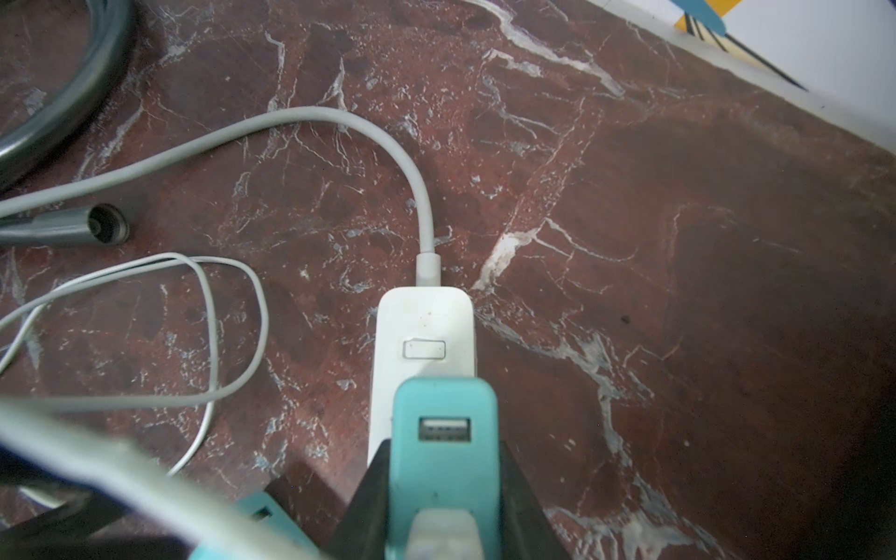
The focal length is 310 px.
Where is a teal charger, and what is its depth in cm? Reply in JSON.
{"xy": [446, 456], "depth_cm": 7.3}
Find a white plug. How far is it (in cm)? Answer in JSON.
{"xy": [424, 343], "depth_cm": 12.6}
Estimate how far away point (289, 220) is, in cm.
18.0
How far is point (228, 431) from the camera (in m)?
0.151
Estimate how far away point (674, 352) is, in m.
0.140
